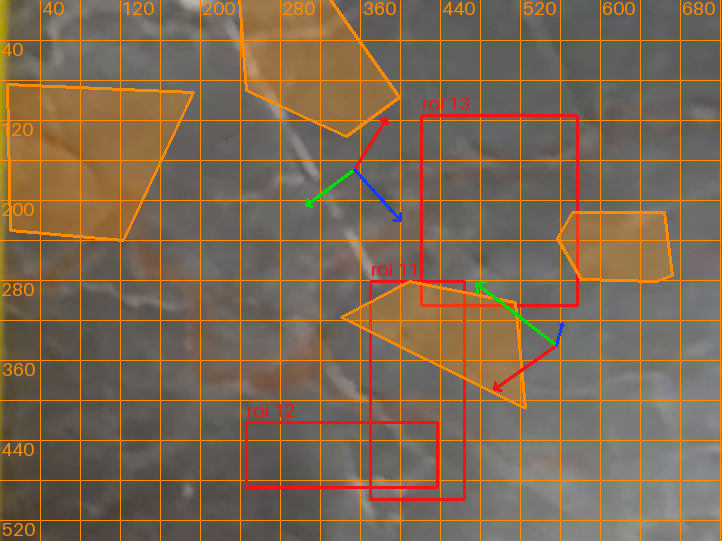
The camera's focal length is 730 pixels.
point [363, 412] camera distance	8.8 centimeters.
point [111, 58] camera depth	7.2 centimeters.
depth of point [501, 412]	9.5 centimeters.
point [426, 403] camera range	9.1 centimeters.
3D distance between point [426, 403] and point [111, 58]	5.0 centimeters.
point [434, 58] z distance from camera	8.7 centimeters.
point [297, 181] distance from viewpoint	8.2 centimeters.
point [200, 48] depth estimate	7.6 centimeters.
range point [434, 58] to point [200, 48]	2.4 centimeters.
